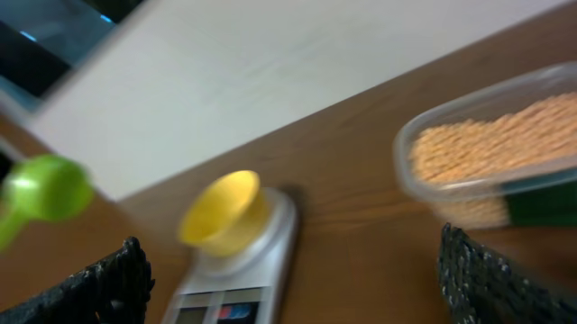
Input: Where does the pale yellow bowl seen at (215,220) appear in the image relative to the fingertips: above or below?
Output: In the image, the pale yellow bowl seen at (215,220) is above the fingertips.
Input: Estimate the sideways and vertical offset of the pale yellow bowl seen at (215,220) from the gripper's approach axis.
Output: Shift 3.9in left and 6.9in down.
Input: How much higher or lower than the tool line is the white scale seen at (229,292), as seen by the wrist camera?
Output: 8.1in down relative to the gripper axis.
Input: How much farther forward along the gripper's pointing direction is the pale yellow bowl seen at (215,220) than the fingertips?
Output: Approx. 10.3in.
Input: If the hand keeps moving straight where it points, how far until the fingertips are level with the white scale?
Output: About 6.7in.
